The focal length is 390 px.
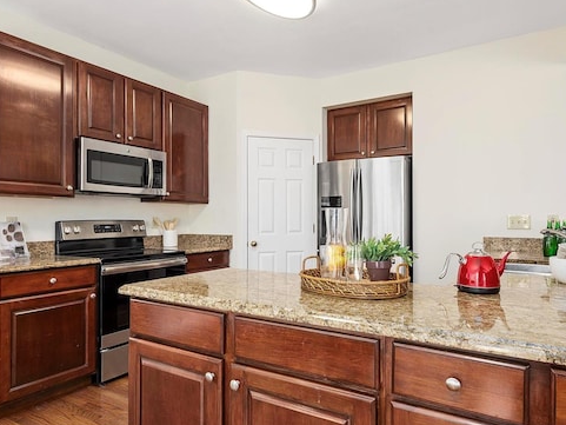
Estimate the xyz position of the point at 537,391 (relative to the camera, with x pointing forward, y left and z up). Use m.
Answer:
(0.78, -0.54, -0.38)

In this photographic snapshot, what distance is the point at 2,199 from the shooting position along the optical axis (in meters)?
2.87

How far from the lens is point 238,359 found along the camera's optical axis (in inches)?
48.4

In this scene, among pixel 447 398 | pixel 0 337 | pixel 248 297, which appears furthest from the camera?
pixel 0 337

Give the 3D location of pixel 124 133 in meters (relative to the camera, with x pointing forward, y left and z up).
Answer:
(3.30, 1.29, 0.64)

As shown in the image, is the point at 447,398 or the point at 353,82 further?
the point at 353,82

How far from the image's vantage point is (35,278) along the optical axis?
2.50 meters

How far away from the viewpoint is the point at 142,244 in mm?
3835

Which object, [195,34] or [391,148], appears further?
[391,148]

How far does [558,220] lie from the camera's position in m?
2.82

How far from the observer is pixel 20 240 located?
286 cm

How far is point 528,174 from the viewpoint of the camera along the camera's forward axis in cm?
298

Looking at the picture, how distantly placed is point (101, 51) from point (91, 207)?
1352 mm

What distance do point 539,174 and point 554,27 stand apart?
114cm

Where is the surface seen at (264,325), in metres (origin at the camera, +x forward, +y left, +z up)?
(1.17, 0.05, -0.34)

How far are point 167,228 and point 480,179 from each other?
2967 mm

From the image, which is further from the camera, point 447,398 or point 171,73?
point 171,73

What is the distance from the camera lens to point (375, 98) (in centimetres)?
383

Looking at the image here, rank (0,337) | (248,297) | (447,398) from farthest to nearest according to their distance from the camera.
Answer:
(0,337)
(248,297)
(447,398)

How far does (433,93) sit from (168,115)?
244cm

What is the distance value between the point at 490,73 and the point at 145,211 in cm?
338

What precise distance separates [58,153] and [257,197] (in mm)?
1746

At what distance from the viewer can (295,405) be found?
1.10m
